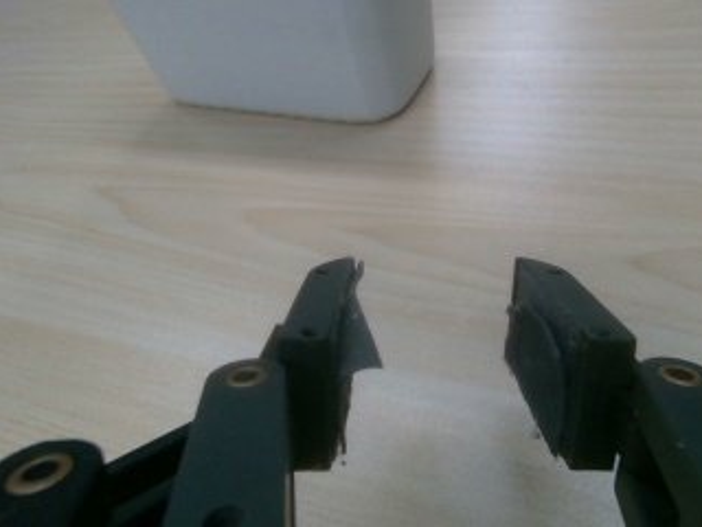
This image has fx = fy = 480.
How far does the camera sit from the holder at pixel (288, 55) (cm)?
20.8 centimetres
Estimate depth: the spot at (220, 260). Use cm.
19.2 centimetres
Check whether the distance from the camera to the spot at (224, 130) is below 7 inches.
No
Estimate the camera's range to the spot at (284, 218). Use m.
0.199 metres
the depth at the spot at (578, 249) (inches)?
6.3 inches
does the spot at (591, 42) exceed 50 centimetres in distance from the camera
No
